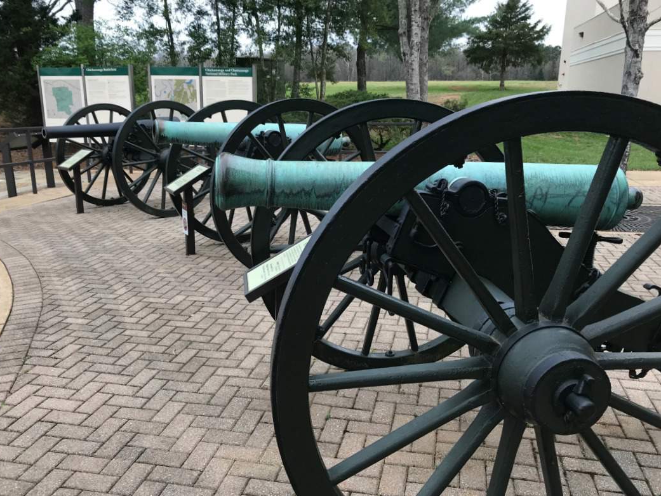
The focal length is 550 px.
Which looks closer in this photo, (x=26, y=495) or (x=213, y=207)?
(x=26, y=495)

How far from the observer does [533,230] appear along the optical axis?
2103mm

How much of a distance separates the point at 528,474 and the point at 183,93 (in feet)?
37.2

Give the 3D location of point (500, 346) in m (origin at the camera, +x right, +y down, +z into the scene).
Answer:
(0.53, 0.31, 1.73)

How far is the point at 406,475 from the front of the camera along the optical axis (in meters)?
2.51

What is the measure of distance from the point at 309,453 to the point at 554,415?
2.34 ft

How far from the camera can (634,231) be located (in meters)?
6.85

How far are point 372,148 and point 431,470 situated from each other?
2133 mm

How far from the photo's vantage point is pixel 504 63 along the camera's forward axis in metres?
36.6

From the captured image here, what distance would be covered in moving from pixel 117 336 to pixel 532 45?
124 ft

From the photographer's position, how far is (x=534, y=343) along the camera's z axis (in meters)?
1.66

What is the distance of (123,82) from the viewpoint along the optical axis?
12373mm

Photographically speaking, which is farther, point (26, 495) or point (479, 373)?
point (26, 495)

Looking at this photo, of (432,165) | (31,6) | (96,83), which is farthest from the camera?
(31,6)

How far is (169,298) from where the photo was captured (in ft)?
16.2

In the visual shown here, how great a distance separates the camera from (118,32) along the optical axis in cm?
1904

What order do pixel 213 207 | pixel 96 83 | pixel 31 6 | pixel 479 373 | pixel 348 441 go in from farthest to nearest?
pixel 31 6, pixel 96 83, pixel 213 207, pixel 348 441, pixel 479 373

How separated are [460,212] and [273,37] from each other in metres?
20.7

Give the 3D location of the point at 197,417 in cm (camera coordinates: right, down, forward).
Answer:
(-73, 93, 303)

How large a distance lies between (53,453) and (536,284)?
240 centimetres

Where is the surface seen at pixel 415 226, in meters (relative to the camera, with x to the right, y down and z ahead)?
(0.33, -0.08, 2.15)

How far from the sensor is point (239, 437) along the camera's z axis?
2.84 m
